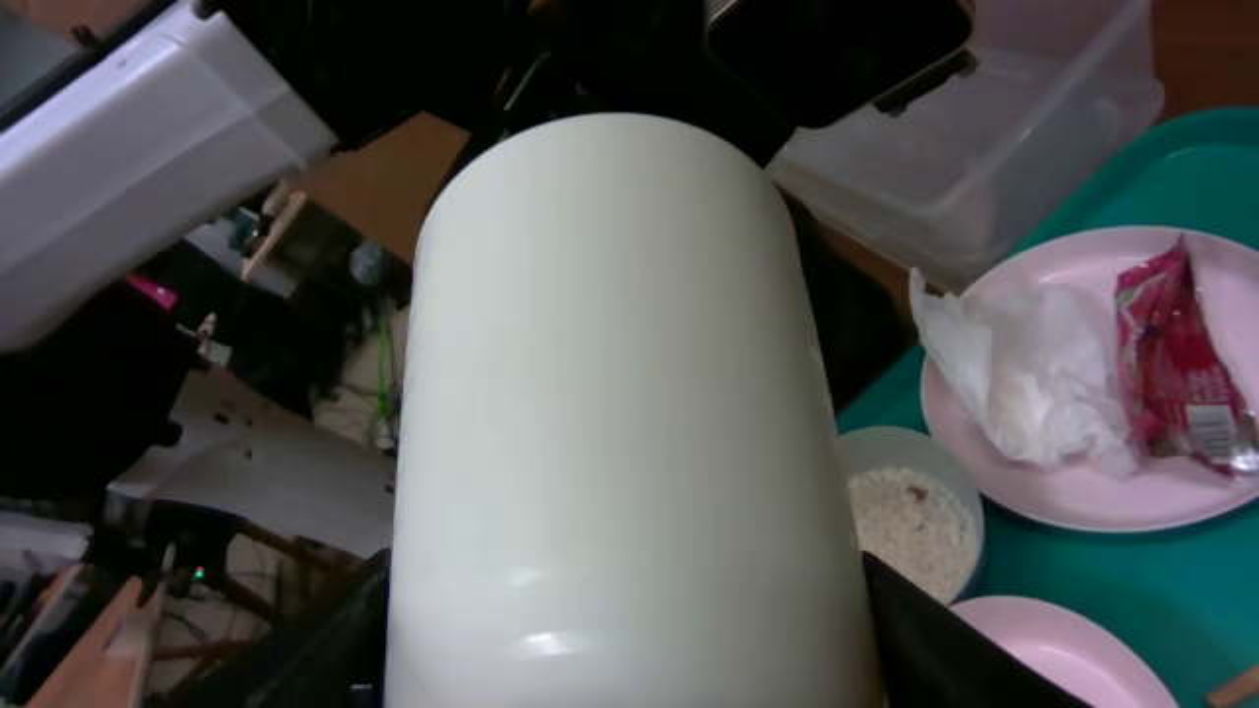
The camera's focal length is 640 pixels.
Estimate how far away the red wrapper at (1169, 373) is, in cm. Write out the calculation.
Physical size ≈ 5.3 cm
Edge pixels: (1120, 392), (1217, 355)
Apparent size = sqrt((1217 - 1120)^2 + (392 - 355)^2) = 104 px
Depth = focal length * physical size / apparent size = 640 * 5.3 / 104 = 32.6 cm
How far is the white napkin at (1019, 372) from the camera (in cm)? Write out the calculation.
Physical size ≈ 8.4 cm
Edge pixels: (955, 391), (1102, 349)
Apparent size = sqrt((1102 - 955)^2 + (391 - 349)^2) = 153 px
Depth = focal length * physical size / apparent size = 640 * 8.4 / 153 = 35.1 cm
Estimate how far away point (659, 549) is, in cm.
6.5
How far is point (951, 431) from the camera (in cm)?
39.7
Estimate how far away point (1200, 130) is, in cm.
38.7
